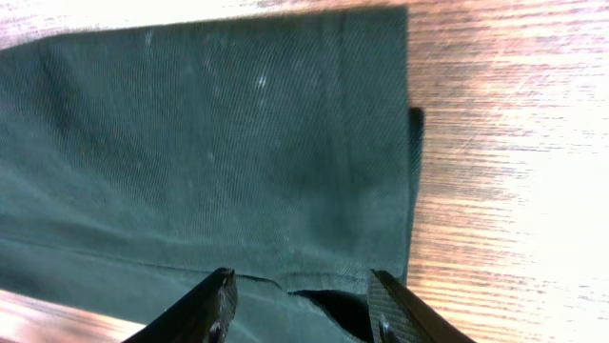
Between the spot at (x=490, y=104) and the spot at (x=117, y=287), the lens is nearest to the spot at (x=490, y=104).
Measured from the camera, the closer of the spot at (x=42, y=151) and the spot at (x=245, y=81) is the spot at (x=245, y=81).
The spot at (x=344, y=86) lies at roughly 8 cm from the camera.
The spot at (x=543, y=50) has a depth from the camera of 8 cm.
